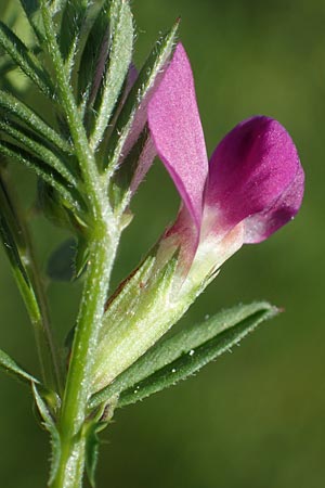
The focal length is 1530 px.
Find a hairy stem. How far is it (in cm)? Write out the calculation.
Pixel: (93, 282)
Edge pixels: (46, 4), (80, 486)
Apparent size = √((80 − 46)² + (486 − 4)²) = 483 px
Real size ≈ 2.6 cm
Depth = focal length × real size / apparent size = 1530 × 2.6 / 483 = 8.2 cm
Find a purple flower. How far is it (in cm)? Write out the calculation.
Pixel: (204, 214)
Edge pixels: (96, 389), (249, 119)
Apparent size = √((249 − 96)² + (389 − 119)²) = 310 px
Real size ≈ 1.8 cm
Depth = focal length × real size / apparent size = 1530 × 1.8 / 310 = 8.9 cm
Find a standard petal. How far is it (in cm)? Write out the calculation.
Pixel: (181, 133)
Edge pixels: (177, 47), (198, 231)
Apparent size = √((198 − 177)² + (231 − 47)²) = 185 px
Real size ≈ 1.0 cm
Depth = focal length × real size / apparent size = 1530 × 1.0 / 185 = 8.3 cm
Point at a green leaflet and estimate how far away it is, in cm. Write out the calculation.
Pixel: (185, 352)
Edge pixels: (92, 407), (270, 305)
Apparent size = √((270 − 92)² + (407 − 305)²) = 205 px
Real size ≈ 1.2 cm
Depth = focal length × real size / apparent size = 1530 × 1.2 / 205 = 9.0 cm
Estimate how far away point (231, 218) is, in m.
0.089
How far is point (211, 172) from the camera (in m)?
0.089
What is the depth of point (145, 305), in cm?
8.8
